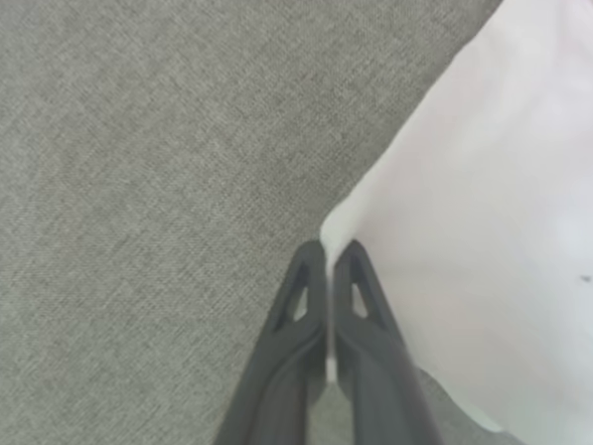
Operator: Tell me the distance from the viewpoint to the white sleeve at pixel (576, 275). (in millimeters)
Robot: 119 mm
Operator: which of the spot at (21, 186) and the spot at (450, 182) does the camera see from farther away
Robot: The spot at (21, 186)
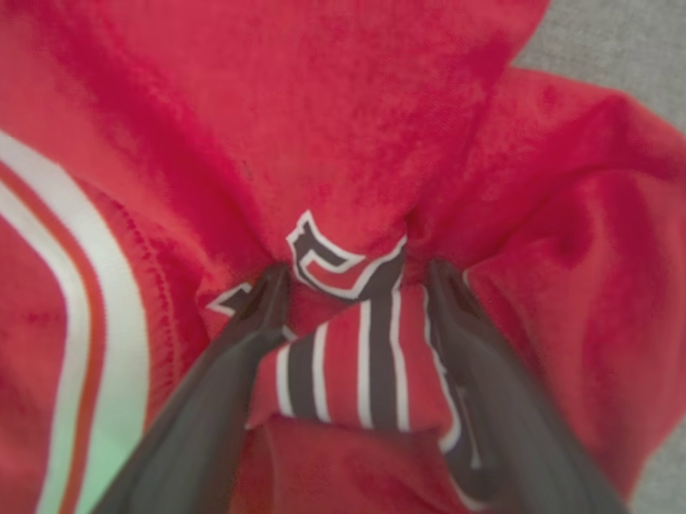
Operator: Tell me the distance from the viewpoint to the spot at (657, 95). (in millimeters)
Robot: 75 mm
